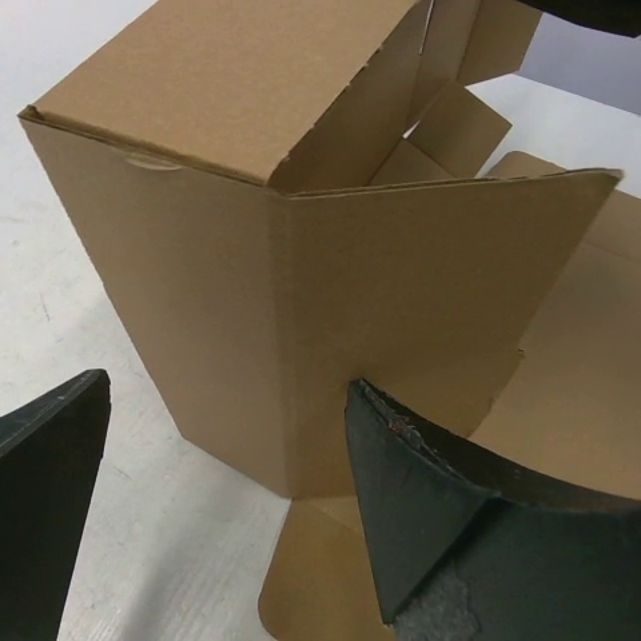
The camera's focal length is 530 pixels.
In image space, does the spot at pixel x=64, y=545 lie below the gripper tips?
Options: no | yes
yes
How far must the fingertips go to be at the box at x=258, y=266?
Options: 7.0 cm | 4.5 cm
4.5 cm
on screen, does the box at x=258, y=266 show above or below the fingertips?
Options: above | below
above
